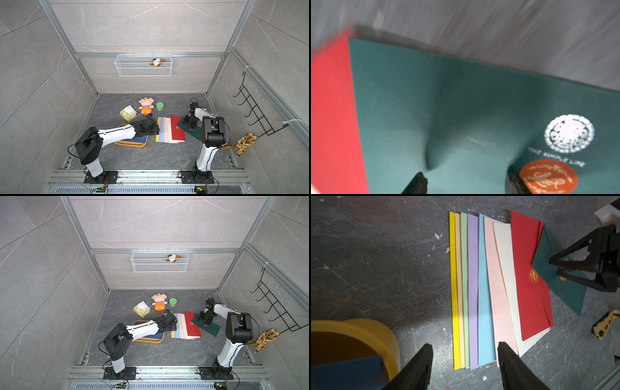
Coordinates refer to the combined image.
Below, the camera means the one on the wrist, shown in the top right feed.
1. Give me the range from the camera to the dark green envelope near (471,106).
3.2 inches
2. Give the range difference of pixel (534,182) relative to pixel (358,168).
-1.3 inches
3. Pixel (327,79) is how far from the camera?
3.7 inches
